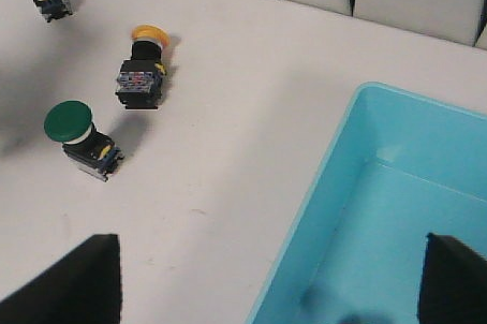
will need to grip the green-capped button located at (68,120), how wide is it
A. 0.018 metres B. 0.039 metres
B.
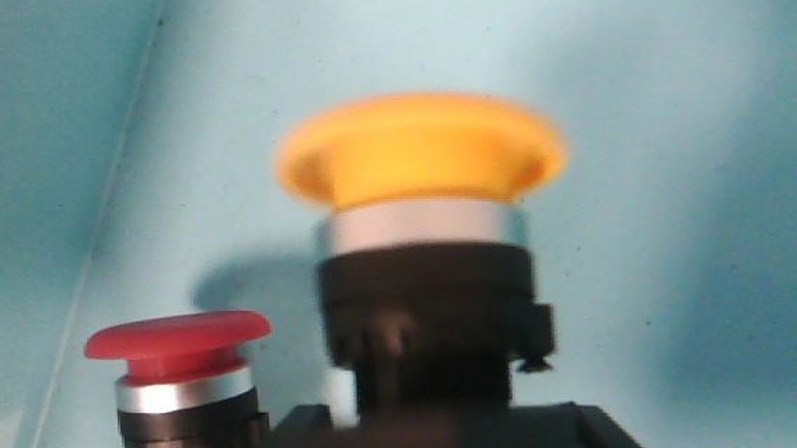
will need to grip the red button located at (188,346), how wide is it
0.015 metres
